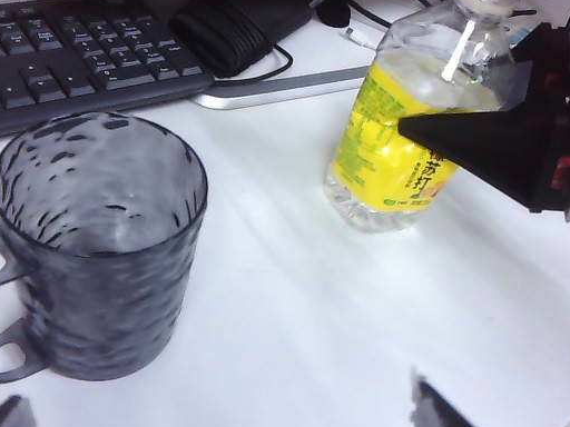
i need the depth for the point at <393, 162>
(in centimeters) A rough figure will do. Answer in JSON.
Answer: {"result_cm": 29}
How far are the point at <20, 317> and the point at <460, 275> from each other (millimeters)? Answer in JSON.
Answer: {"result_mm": 256}
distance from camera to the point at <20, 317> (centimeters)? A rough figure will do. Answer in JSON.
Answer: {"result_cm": 23}
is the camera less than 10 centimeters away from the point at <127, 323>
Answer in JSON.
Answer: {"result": false}
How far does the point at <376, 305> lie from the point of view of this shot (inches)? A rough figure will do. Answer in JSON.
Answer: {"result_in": 12}
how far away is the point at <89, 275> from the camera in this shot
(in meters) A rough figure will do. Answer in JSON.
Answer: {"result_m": 0.17}
